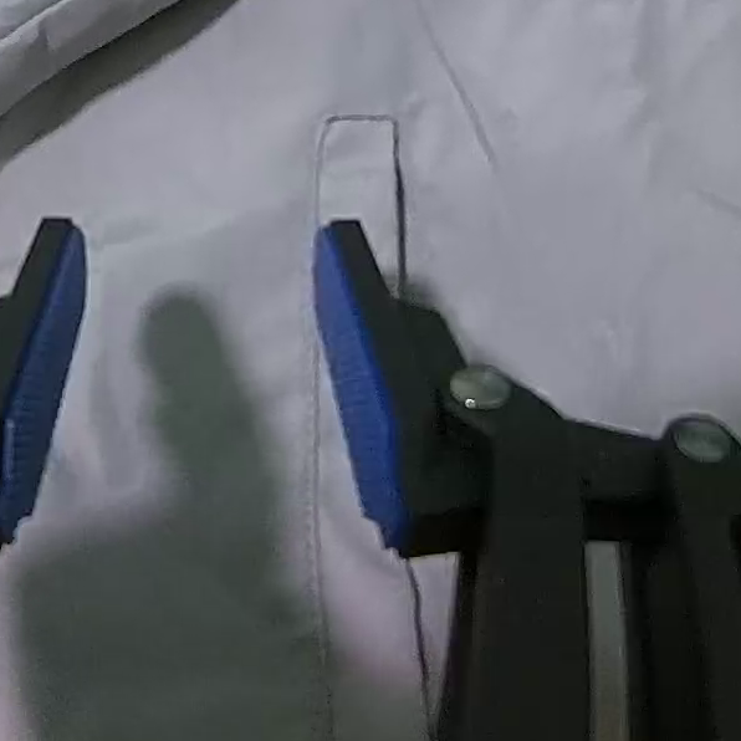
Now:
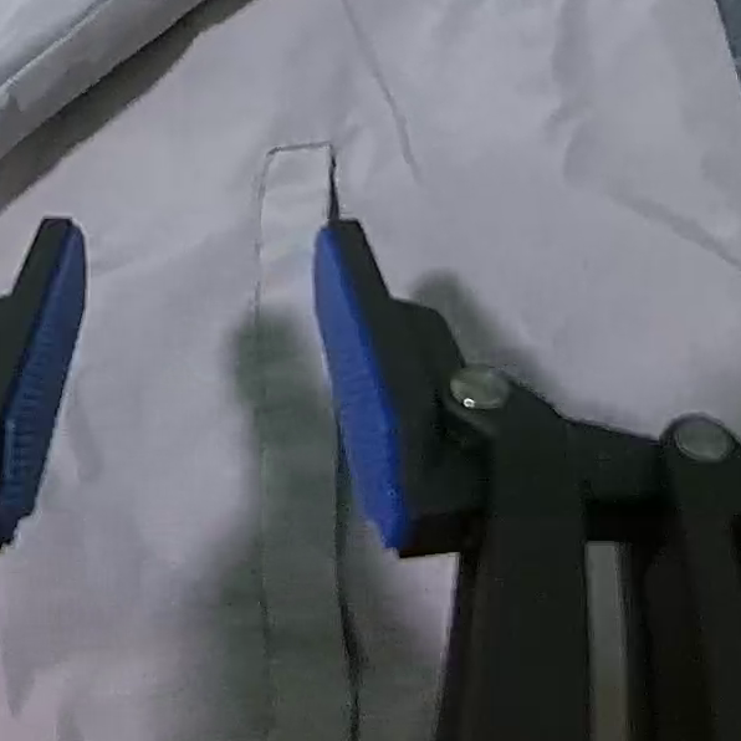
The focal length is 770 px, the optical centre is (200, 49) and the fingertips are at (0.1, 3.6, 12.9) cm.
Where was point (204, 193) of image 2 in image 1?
[251, 160]
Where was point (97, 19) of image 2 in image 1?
out of view
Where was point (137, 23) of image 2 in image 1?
out of view
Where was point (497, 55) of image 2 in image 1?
[574, 46]
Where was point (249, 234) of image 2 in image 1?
[303, 205]
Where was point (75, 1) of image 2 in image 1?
out of view
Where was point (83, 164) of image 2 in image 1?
[108, 120]
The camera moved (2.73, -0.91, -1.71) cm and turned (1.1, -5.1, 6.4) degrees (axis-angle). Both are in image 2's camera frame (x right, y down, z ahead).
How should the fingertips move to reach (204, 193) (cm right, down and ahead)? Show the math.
Same point in image 1: (251, 160)
Lens distortion: small
Corrected for the turn = (251, 160) rotated by (-1.1, 5.1, -6.4) degrees = (334, 166)
Parallax in x = 334 − 204 = 130 px
Pixels from centre = 334 − 200 = 134 px
Depth = (focal length × move right − pixels from centre × move ahead) / parallax = (770 × 2.73 − 134 × (-1.71)) / 130 = (2102.1 − (-229.14)) / 130 = 2331.24 / 130 = 17.9 cm
Right of the camera = (x − centre x) × depth / focal length = (204 − 200) × 17.9 / 770 = 0.1 cm
Down from the camera = (y − centre y) × depth / focal length = (193 − 49) × 17.9 / 770 = 3.3 cm
From the fingertips = (right, down, depth) − fingertips = (0.1, 3.3, 17.9) − (0.1, 3.6, 12.9) = (0.0, -0.3, 5.0) cm
Would closing now pinch that exact spot? no
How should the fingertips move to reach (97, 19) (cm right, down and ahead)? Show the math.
Same point in image 1: out of view, so can't triangulate
Depth ≈ 19.9 cm
Right of the camera = (x − centre x) × depth / focal length = (97 − 200) × 19.9 / 770 = -2.7 cm
Down from the camera = (y − centre y) × depth / focal length = (19 − 49) × 19.9 / 770 = -0.8 cm
From the fingertips = (right, down, depth) − fingertips = (-2.7, -0.8, 19.9) − (0.1, 3.6, 12.9) = (-2.8, -4.4, 7.0) cm
Would closing now pinch that exact spot? no
